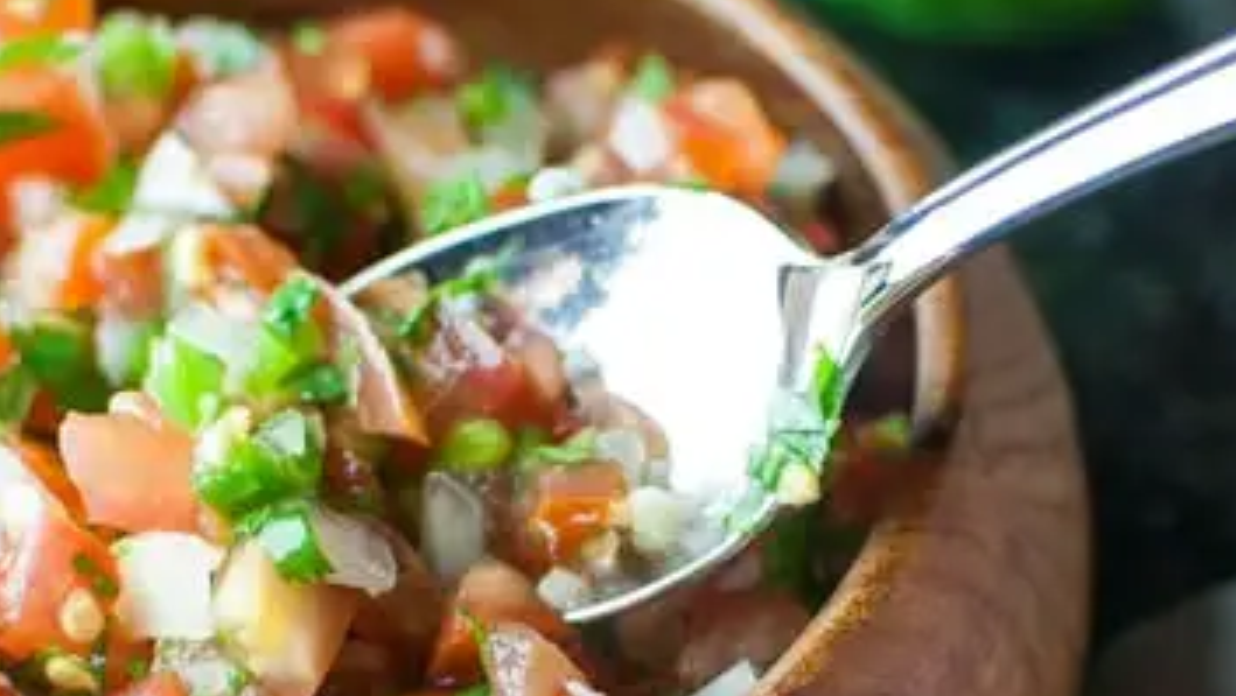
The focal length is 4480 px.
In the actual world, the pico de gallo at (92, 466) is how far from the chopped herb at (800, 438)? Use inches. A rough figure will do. 2 in
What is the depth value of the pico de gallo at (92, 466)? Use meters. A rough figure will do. 0.34 m
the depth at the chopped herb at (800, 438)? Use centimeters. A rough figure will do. 34 cm
